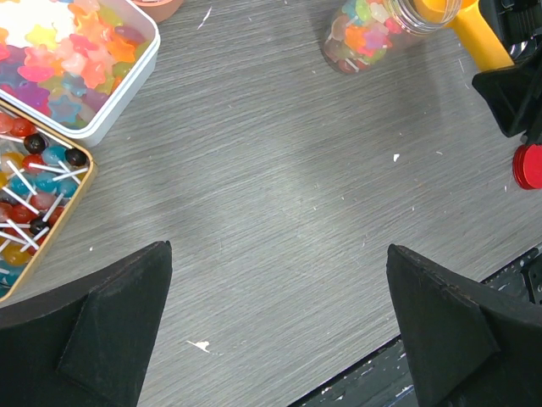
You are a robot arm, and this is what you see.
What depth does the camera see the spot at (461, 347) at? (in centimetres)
8.5cm.

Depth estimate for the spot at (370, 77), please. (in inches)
15.4in.

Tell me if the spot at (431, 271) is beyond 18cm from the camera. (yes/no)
No.

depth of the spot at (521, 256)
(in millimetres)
486mm.

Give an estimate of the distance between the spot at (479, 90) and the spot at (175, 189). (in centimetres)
31.3cm.

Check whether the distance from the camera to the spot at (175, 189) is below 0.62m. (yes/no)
Yes.

